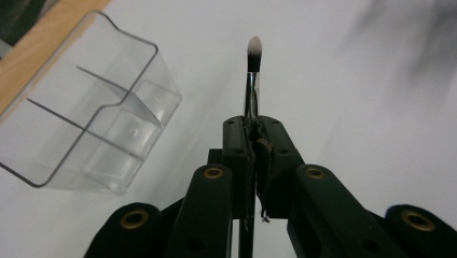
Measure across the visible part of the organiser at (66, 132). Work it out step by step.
True span ≈ 12.8 cm
Edges: (42, 186), (135, 36)
Apparent span = sqrt((135 - 42)^2 + (186 - 36)^2) = 176 px
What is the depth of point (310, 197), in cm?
6.3
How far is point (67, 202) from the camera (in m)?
0.235
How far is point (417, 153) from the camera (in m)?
0.235
